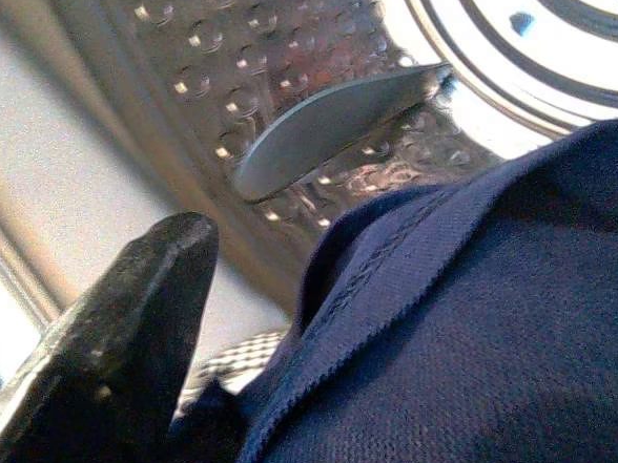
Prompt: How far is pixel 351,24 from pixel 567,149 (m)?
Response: 0.394 meters

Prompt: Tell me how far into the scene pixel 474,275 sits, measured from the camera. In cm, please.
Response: 6.9 centimeters

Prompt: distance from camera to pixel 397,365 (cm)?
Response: 6.3 centimeters

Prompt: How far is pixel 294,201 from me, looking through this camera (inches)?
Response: 12.8 inches

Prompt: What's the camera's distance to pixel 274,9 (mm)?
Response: 342 millimeters

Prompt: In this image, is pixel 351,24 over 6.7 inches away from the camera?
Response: yes

